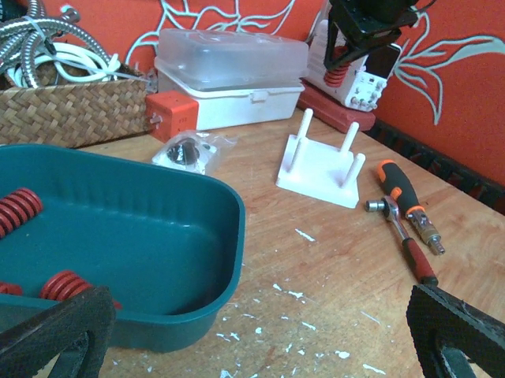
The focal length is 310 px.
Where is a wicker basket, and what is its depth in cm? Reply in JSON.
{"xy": [65, 114], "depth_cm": 36.7}
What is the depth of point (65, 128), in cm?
37.5
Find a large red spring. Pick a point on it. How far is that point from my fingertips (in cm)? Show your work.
Where the fingertips would meet: pixel (260, 300), depth ≈ 9.5 cm
Large red spring: pixel (21, 205), depth ≈ 28.0 cm
Ahead = object depth - fingertip depth = 28.0 - 9.5 = 18.5 cm
Right of the fingertips ≈ -21.8 cm
Down from the fingertips ≈ -2.2 cm
Distance = √(ahead² + right² + down²) = √(18.5² + (-21.8)² + (-2.2)²) = 28.7 cm
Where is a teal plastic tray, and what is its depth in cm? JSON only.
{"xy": [147, 231], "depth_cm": 31.7}
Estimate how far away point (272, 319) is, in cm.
27.3
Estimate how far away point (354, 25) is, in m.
0.344
